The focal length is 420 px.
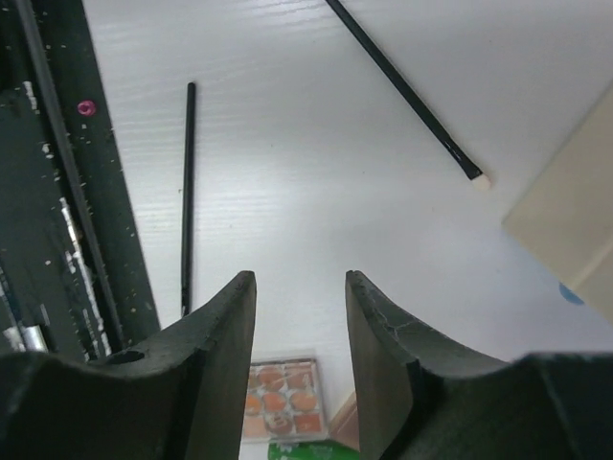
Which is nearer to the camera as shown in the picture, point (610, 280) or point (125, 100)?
point (610, 280)

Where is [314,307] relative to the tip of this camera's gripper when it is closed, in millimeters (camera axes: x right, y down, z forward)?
(8, 34, 126)

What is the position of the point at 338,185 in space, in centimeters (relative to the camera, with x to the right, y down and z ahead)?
(1.9, -2.6, 24.7)

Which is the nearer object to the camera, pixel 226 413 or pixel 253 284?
pixel 226 413

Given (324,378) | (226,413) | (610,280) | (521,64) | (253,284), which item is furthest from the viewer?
(324,378)

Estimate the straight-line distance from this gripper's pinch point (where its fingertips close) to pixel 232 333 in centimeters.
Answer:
5.6

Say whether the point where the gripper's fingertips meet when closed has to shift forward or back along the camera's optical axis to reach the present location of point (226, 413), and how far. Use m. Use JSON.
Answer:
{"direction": "back", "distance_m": 0.059}

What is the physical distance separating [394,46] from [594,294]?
0.151m

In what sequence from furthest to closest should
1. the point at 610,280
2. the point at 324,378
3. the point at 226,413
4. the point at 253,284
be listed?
the point at 324,378 → the point at 610,280 → the point at 253,284 → the point at 226,413

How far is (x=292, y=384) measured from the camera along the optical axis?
29.4cm

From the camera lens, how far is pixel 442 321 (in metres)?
0.275

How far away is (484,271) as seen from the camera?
26.1 centimetres

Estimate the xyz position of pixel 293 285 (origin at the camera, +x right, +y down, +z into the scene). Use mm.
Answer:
(-8, 36, 271)

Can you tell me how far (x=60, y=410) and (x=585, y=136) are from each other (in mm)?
255

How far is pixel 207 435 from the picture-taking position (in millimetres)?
74

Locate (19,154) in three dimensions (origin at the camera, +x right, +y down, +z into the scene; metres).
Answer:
(-0.173, -0.045, 0.247)

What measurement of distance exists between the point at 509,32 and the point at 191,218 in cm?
20.6

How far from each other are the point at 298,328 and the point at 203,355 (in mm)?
213

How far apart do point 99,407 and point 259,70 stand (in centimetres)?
21.2

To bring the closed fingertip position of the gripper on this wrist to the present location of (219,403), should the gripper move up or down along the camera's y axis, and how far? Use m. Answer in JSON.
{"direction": "down", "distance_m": 0.018}

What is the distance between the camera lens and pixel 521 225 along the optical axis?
0.762 feet

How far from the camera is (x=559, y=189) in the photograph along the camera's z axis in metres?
0.215

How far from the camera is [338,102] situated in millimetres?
230

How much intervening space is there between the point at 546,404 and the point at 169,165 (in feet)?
0.799

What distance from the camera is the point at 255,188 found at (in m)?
0.250

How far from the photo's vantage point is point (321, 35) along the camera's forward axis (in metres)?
0.219

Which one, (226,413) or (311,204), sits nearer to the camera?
(226,413)
